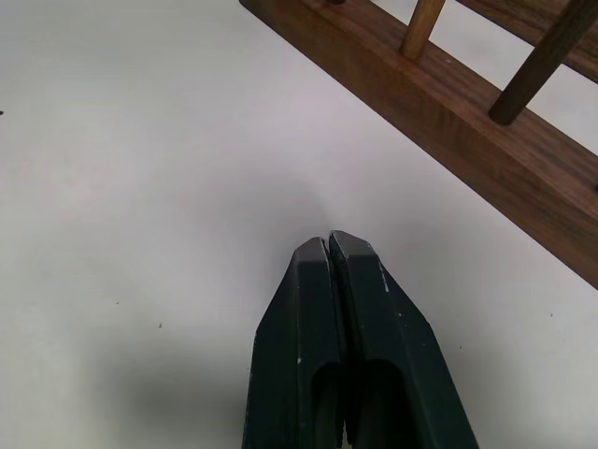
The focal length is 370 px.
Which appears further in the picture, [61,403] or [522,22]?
[522,22]

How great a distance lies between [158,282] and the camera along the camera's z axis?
0.104 m

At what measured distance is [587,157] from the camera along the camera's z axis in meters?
0.116

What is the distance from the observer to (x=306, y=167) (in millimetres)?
128

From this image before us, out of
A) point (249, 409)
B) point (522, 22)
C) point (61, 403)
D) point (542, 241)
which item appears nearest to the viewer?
point (249, 409)

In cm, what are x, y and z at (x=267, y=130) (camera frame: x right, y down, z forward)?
(-1.0, -3.4, 13.5)

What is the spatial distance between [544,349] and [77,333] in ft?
0.421

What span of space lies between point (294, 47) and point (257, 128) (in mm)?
49

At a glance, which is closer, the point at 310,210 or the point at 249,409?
the point at 249,409

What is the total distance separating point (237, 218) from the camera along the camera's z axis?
115 millimetres

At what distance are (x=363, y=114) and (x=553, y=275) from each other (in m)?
0.087

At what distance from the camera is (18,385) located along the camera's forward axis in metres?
0.088

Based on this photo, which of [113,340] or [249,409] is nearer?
[249,409]

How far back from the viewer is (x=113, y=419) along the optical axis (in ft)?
0.283

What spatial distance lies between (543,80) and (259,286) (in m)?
0.100

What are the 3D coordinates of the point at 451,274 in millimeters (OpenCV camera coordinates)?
(49, 15, 113)

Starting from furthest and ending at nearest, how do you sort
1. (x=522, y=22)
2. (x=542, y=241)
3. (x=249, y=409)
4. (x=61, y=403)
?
(x=522, y=22) → (x=542, y=241) → (x=61, y=403) → (x=249, y=409)

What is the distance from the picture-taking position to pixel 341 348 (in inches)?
2.46

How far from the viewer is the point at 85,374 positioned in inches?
3.56

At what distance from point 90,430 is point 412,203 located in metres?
0.111

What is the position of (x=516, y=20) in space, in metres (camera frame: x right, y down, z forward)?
(0.106, -0.098, 0.174)

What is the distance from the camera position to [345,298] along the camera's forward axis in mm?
70

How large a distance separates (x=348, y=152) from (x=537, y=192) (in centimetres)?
6.2
